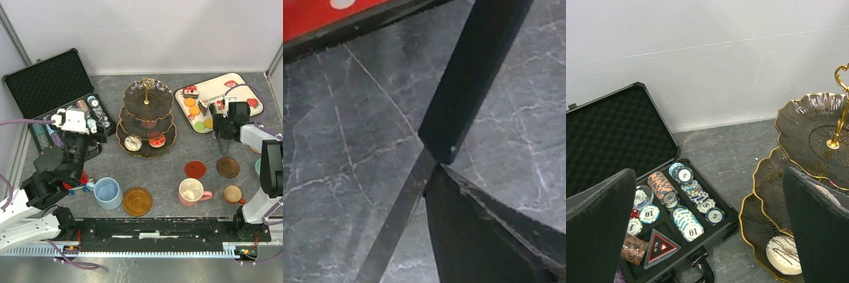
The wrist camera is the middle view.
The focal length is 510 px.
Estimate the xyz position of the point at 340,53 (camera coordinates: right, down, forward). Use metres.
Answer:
(-0.026, -0.027, 0.155)

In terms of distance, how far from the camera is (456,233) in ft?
0.409

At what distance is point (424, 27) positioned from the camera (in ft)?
0.521

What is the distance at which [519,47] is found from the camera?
0.168 meters

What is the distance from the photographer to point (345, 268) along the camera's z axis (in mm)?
175

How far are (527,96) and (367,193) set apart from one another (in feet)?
0.196

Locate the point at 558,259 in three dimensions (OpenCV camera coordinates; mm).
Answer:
(20, 19, 88)

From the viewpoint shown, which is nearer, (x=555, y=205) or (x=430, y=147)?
(x=430, y=147)

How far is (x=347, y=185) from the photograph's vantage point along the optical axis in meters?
0.167

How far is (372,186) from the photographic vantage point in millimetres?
169

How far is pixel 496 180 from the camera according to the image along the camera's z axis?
17.9cm

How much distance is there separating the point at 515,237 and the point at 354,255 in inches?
3.47

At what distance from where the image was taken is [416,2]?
5.49 inches

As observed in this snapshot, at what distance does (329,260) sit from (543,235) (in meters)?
0.092

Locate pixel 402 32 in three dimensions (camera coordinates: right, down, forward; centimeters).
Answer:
(-0.7, -3.3, 15.8)

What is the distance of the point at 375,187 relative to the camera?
0.555ft

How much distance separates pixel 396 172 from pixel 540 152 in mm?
48

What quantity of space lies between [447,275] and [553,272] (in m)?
0.056

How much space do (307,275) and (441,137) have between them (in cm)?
6.8
